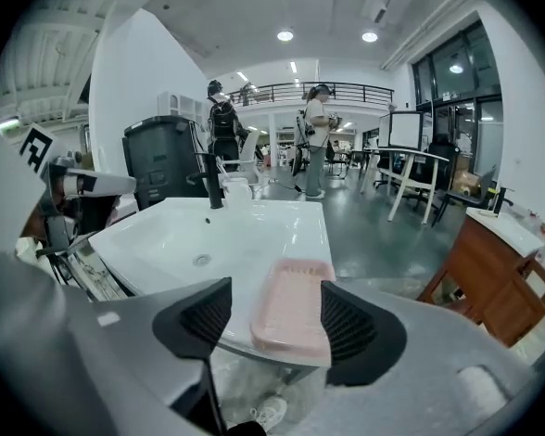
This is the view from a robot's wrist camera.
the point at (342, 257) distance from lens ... 84.3 centimeters
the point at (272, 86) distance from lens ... 421.3 centimeters
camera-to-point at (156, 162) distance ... 86.3 centimeters
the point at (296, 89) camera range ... 421.1 centimeters
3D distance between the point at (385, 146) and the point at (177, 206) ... 213.1 centimeters
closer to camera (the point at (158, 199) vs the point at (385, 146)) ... The point at (158, 199)
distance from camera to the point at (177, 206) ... 49.8 centimeters
